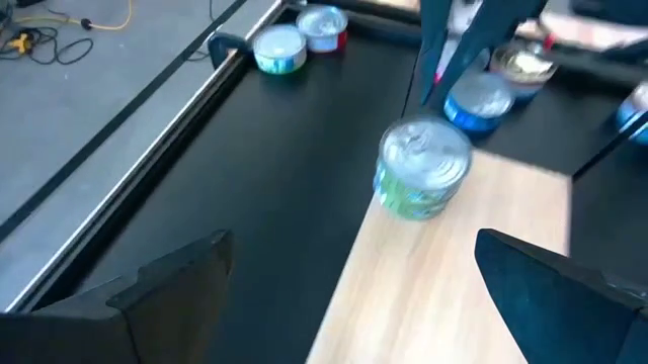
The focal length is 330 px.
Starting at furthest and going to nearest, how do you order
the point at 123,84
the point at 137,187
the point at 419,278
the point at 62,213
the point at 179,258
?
the point at 123,84, the point at 62,213, the point at 137,187, the point at 419,278, the point at 179,258

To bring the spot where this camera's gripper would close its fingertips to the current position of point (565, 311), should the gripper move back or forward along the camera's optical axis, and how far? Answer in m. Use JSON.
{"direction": "back", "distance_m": 0.037}

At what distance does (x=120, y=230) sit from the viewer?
0.392m

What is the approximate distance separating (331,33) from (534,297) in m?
0.533

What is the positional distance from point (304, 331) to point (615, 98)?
0.554 metres

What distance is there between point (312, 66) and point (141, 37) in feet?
6.545

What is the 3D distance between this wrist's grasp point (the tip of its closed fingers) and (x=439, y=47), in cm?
14.5

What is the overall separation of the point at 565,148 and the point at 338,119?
1.019 feet

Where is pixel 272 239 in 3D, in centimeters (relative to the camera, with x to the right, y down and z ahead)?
(-6.2, 6.3, 38.1)

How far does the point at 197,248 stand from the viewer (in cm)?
8.8

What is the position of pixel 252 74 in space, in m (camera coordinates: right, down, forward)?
(-0.120, -0.180, 0.531)

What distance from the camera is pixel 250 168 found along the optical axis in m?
0.434

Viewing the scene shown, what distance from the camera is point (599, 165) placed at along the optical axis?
0.425 meters

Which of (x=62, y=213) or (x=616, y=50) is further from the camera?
(x=62, y=213)

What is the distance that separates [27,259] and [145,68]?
1.137 m

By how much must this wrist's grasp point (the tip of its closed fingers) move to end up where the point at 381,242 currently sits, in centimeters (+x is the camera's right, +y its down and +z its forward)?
(4.5, 3.8, 22.1)

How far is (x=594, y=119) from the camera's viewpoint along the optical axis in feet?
1.526

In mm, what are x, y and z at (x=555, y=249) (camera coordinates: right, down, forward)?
(226, 64, 322)

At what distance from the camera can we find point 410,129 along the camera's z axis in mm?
318

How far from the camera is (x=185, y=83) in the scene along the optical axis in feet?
5.880

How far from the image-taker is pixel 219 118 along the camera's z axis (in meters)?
0.482

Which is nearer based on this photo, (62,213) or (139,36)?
(62,213)

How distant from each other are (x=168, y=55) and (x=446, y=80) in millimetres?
2117

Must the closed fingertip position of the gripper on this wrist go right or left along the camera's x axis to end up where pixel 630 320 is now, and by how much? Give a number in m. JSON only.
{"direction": "right", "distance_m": 0.045}

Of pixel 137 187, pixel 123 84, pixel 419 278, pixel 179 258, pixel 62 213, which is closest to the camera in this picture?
pixel 179 258

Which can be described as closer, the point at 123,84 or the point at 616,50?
the point at 616,50

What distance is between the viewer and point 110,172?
4.914ft
